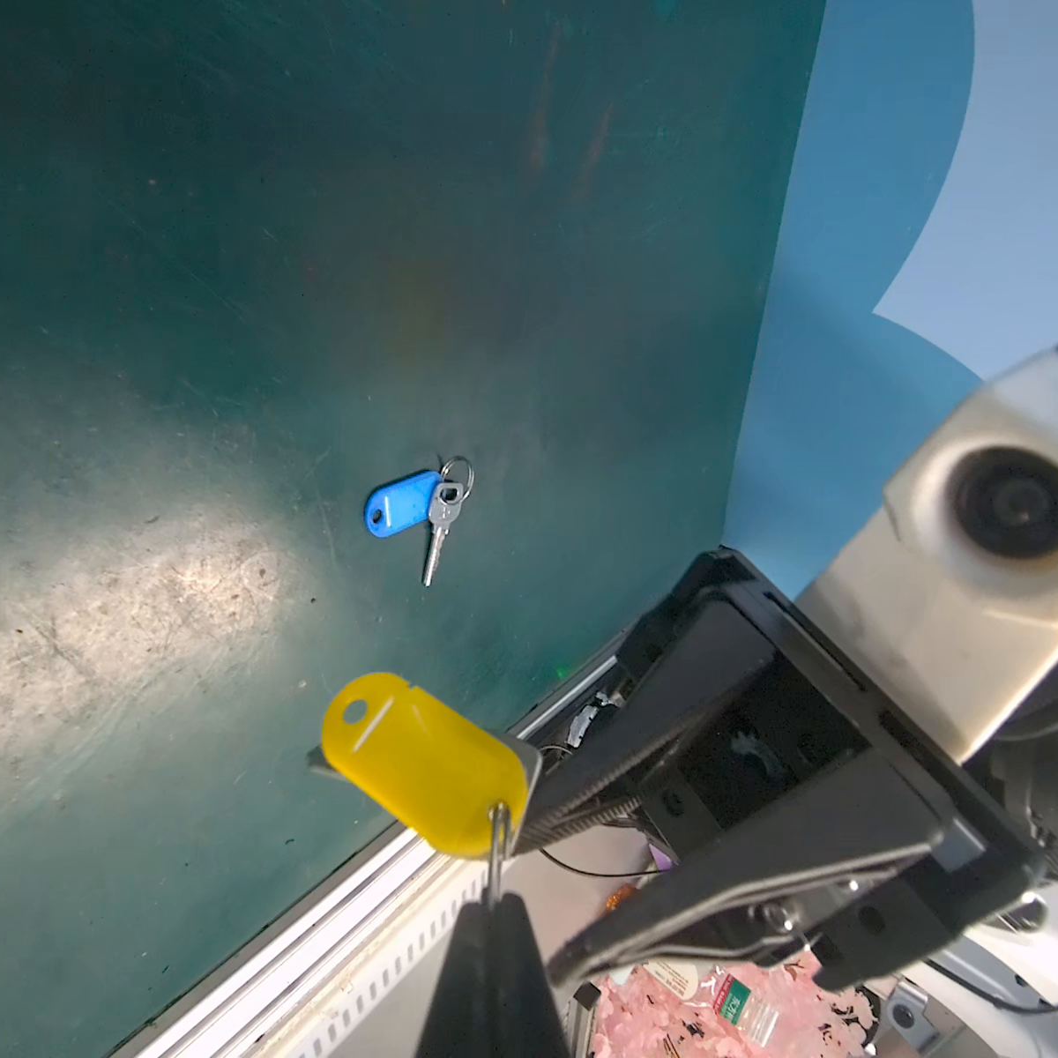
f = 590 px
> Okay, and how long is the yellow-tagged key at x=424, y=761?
1.8 inches
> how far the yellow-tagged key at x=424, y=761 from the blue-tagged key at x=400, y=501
7.1 inches
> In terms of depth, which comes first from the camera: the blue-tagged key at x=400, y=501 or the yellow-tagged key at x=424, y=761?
the yellow-tagged key
